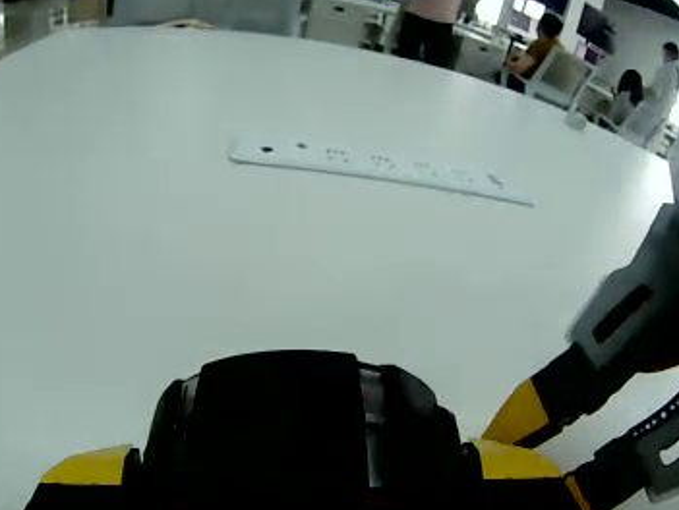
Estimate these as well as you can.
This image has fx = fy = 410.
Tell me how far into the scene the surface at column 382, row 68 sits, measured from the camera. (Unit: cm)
Around 69.4 centimetres.
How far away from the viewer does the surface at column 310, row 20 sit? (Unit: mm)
It's about 2762 millimetres away.
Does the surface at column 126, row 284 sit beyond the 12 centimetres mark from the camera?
yes
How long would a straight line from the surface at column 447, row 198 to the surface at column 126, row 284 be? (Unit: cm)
Just about 26.2 centimetres.
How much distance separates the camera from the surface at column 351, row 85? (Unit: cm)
I'd say 54.8 centimetres.
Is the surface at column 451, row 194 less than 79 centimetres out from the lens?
yes
